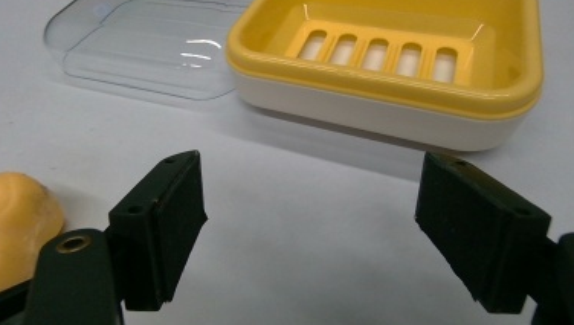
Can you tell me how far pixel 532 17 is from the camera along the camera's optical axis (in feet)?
0.460

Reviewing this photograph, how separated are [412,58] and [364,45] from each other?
0.088ft

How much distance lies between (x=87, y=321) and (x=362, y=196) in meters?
0.110

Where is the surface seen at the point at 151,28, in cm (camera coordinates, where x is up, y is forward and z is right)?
(9.3, 22.7, -9.4)

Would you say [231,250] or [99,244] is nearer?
[99,244]

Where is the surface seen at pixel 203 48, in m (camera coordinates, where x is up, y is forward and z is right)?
(0.073, 0.209, -0.053)

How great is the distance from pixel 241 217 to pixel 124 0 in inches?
8.63

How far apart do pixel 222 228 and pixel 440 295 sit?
84 mm

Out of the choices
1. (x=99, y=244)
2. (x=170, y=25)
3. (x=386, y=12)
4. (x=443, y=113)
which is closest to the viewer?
(x=99, y=244)

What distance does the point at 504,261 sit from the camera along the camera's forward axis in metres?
0.069

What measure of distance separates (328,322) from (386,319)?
1.9 centimetres

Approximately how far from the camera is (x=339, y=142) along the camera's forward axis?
155mm

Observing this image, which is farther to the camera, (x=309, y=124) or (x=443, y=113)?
(x=309, y=124)

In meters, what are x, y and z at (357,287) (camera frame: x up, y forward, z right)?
(-0.044, 0.118, 0.025)

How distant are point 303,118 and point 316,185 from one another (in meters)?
0.039

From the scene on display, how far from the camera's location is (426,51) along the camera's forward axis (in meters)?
0.174

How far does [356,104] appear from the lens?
0.136m

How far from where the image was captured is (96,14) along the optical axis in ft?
0.811

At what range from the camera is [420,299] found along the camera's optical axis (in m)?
0.114

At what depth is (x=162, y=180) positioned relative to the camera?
7.9 cm

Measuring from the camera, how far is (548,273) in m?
0.065

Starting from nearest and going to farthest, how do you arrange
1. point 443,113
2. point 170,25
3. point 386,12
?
point 443,113, point 386,12, point 170,25
